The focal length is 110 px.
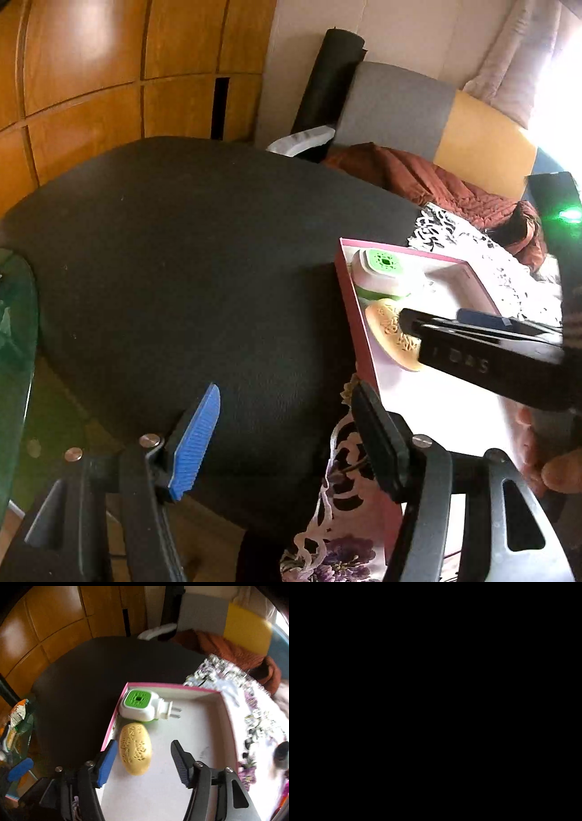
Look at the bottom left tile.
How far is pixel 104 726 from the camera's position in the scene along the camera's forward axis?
0.189 metres

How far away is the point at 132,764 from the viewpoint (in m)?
0.123

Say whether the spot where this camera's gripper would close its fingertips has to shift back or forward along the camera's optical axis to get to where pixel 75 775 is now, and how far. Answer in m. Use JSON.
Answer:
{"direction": "back", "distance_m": 0.067}

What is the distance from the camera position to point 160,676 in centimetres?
25.0

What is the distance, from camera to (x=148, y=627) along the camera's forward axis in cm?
107.3

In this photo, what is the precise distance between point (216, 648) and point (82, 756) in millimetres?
685

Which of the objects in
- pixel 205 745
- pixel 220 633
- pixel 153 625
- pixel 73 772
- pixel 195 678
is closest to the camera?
pixel 73 772

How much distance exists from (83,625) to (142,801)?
96.8 centimetres

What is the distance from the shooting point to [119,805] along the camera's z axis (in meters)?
0.111

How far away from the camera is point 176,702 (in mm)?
201

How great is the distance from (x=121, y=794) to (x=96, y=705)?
0.570 ft

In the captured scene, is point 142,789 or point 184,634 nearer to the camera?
point 142,789

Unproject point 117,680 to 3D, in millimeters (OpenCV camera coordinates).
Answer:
(-64, -77, 256)

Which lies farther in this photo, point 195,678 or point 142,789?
point 195,678

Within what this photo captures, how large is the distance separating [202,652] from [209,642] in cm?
9.4

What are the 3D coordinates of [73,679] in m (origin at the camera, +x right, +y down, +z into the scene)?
(-0.221, -0.104, 0.290)

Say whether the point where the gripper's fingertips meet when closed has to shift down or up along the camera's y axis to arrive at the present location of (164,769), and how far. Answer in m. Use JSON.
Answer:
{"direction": "down", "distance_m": 0.043}

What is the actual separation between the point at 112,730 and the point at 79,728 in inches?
3.41

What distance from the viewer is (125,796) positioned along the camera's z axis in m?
0.119

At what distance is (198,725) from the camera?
17.1 centimetres

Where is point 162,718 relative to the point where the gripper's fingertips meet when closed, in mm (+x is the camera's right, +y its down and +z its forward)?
(27, -29, 32)

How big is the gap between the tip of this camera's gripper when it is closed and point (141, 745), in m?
0.009

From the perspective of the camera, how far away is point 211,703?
0.622 feet

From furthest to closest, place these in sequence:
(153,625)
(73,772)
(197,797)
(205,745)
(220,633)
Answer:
(153,625), (220,633), (205,745), (73,772), (197,797)

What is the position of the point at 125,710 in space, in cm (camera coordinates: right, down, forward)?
(-2.7, -0.3, 15.9)

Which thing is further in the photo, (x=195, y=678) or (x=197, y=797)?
(x=195, y=678)
